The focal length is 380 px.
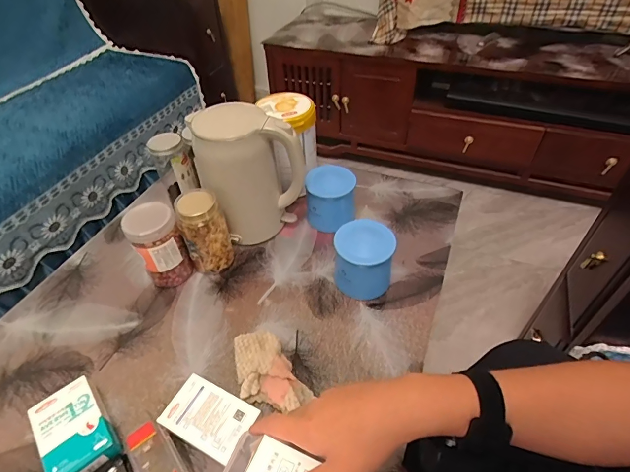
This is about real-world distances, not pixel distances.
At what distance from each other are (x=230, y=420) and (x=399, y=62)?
4.061ft

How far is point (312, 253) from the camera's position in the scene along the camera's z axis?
0.760 metres

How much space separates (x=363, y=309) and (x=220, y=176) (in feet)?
1.143

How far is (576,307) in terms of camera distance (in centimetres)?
73.5

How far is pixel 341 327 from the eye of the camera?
62.5 centimetres

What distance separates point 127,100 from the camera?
1366mm

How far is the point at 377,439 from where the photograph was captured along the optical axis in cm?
31.7

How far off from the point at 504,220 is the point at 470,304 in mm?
472

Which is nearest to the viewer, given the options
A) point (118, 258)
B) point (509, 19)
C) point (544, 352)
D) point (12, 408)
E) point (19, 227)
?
point (544, 352)

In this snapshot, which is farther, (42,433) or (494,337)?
(494,337)

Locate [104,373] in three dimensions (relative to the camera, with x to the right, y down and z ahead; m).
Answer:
(-0.326, 0.214, 0.586)

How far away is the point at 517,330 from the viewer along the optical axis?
1.146 metres

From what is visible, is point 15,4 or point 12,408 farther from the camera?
point 15,4

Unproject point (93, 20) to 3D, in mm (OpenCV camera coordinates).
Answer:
(-939, -914, 1600)

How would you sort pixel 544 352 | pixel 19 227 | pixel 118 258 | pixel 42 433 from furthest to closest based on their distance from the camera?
pixel 19 227 > pixel 118 258 > pixel 42 433 > pixel 544 352

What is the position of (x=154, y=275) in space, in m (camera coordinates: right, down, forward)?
(-0.287, 0.071, 0.675)

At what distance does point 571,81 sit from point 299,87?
93.7 cm

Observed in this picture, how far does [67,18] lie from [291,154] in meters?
1.496

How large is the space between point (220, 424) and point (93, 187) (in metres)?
1.065

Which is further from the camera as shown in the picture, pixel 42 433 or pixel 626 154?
pixel 626 154

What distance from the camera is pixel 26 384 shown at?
0.574 m

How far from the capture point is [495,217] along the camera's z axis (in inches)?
59.08

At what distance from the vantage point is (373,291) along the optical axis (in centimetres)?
65.7
